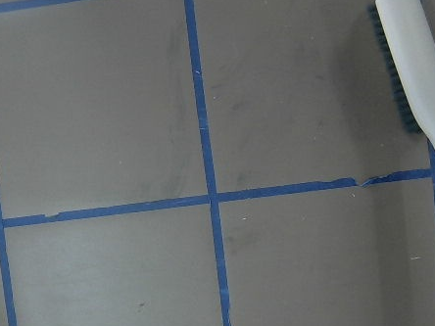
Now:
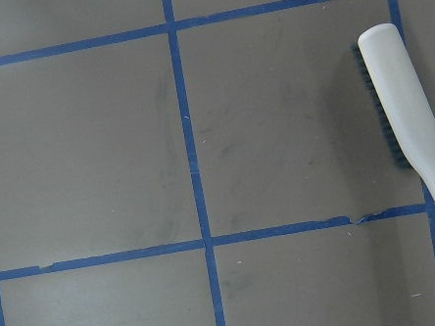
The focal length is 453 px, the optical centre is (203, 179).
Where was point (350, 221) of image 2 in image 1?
[355, 183]
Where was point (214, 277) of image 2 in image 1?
[218, 232]
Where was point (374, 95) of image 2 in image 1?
[388, 57]
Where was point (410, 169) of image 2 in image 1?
[418, 133]
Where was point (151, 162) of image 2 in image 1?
[160, 115]
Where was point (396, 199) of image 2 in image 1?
[402, 163]
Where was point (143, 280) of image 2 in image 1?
[148, 232]
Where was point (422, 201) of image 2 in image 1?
[428, 166]
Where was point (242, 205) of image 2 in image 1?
[249, 162]
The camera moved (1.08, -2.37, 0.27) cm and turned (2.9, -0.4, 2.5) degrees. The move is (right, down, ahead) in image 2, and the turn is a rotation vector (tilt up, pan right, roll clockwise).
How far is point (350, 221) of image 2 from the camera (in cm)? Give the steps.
Same point in image 1: (355, 183)
Lens distortion: small
Corrected for the turn = (355, 183) rotated by (-2.9, 0.4, -2.5) degrees = (359, 199)
Shift in y = 199 − 221 = -22 px
Pixels from centre = 199 − 179 = 20 px
Depth = (focal length × move down − pixels from centre × move ahead) / shift = (453 × (-2.37) − 20 × 0.27) / (-22) = (-1073.61 − 5.4) / (-22) = -1079.01 / (-22) = 49.0 cm
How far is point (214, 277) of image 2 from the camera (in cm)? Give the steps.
Same point in image 1: (218, 232)
Lens distortion: small
Corrected for the turn = (218, 232) rotated by (-2.9, 0.4, -2.5) degrees = (224, 255)
Shift in y = 255 − 277 = -22 px
Pixels from centre = 255 − 179 = 76 px
Depth = (focal length × move down − pixels from centre × move ahead) / shift = (453 × (-2.37) − 76 × 0.27) / (-22) = (-1073.61 − 20.52) / (-22) = -1094.13 / (-22) = 49.7 cm
